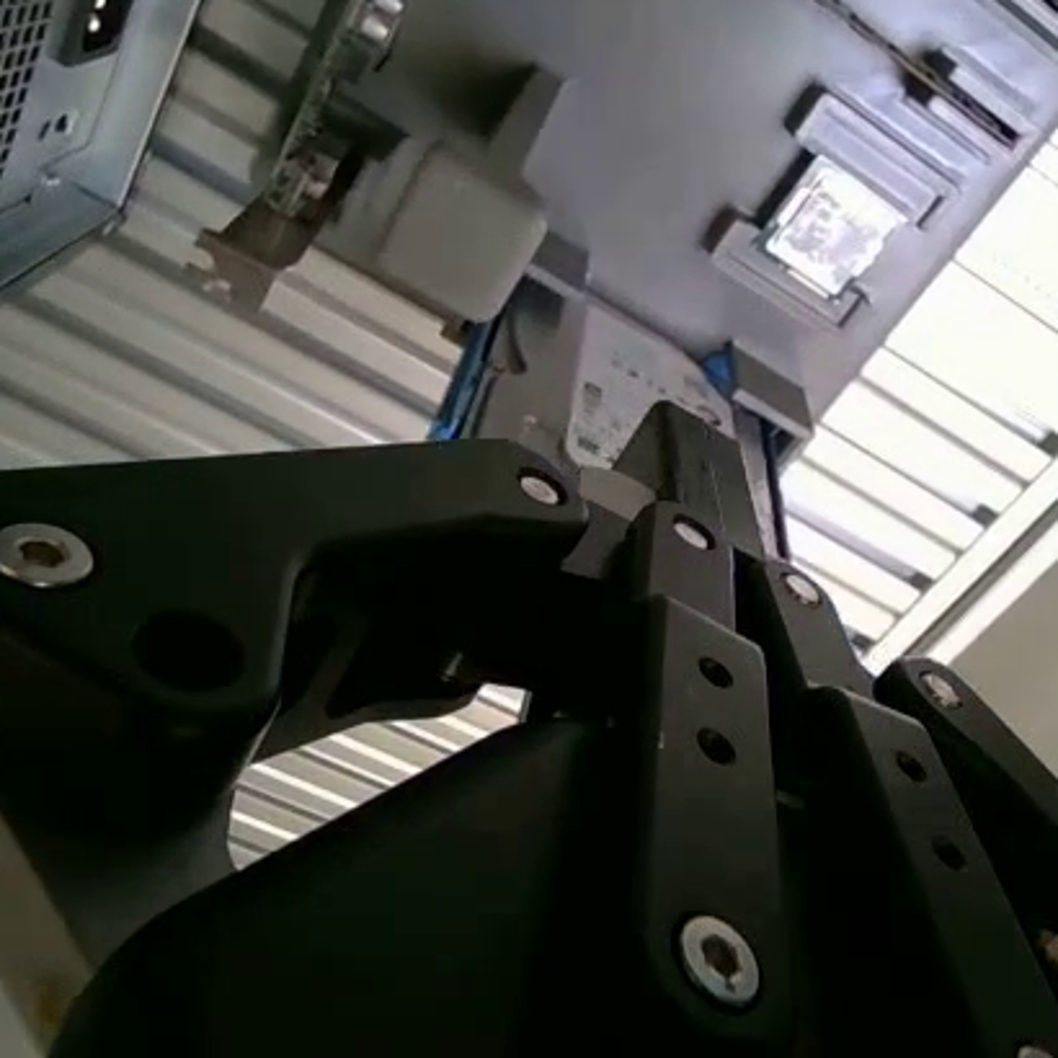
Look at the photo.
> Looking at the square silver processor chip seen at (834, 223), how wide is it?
36 mm
